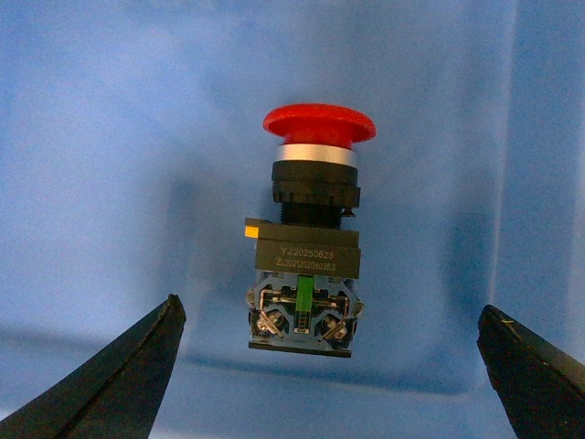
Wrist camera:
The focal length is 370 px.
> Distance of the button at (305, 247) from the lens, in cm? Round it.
11 centimeters
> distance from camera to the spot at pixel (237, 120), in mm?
146 millimeters
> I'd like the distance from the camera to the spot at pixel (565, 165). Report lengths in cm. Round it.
12 centimeters
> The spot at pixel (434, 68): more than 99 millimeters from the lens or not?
yep
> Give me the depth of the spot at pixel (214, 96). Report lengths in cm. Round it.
15 centimeters
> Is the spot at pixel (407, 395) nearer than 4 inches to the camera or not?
nope
